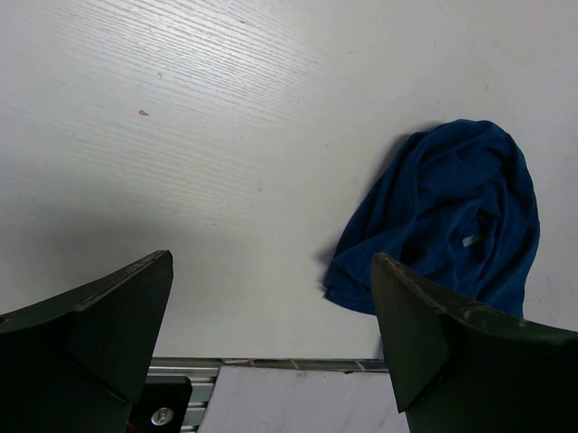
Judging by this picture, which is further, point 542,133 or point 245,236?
point 542,133

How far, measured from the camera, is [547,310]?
1.880ft

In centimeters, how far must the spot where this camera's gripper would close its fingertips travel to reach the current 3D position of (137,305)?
5.5

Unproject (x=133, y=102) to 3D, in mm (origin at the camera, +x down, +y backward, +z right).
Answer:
(-85, -254, -107)

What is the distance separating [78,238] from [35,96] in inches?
4.02

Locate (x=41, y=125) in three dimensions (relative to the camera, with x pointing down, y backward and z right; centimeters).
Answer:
(-6.4, -23.7, -16.3)

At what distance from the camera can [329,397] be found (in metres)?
0.420

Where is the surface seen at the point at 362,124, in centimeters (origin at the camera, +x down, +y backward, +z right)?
(-9.0, -33.2, 7.5)

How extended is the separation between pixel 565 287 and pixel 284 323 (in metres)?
0.503

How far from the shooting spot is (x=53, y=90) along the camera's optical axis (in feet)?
0.769

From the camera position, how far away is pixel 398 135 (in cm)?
35.2

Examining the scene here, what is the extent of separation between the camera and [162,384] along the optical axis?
1.077ft

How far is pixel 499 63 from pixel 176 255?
1.266 feet

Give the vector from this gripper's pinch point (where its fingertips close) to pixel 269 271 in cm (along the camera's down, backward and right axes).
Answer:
(3.3, -19.2, -0.7)

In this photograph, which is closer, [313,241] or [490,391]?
[490,391]

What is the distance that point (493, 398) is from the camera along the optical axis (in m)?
0.064

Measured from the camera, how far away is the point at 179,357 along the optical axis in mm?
332

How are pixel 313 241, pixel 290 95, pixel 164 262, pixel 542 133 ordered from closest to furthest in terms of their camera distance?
1. pixel 164 262
2. pixel 290 95
3. pixel 313 241
4. pixel 542 133

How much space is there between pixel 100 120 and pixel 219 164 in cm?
9.2

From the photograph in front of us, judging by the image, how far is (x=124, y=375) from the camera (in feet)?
0.346

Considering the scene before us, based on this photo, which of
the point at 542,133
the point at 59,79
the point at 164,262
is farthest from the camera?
the point at 542,133

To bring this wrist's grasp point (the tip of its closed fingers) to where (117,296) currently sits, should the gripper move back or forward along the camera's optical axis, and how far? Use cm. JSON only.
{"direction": "back", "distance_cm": 4.8}

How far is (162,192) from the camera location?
281 mm

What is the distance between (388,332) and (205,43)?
9.36 inches

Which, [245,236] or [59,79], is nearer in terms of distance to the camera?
[59,79]

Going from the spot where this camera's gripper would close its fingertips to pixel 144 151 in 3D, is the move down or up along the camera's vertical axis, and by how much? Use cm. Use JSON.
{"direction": "up", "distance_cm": 6.9}

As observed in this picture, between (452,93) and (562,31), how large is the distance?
6.54 inches
